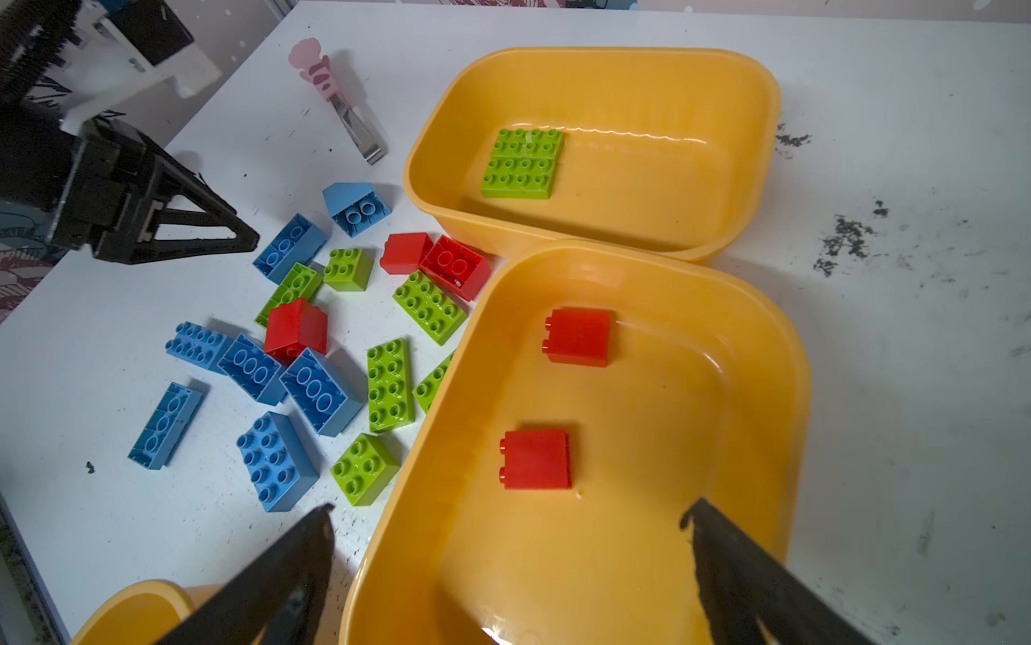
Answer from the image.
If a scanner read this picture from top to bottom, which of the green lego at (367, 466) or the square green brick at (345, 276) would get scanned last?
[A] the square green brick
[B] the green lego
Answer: B
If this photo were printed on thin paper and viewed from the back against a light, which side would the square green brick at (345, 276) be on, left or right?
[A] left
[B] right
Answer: B
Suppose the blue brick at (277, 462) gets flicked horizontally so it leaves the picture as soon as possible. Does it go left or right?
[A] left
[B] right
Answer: A
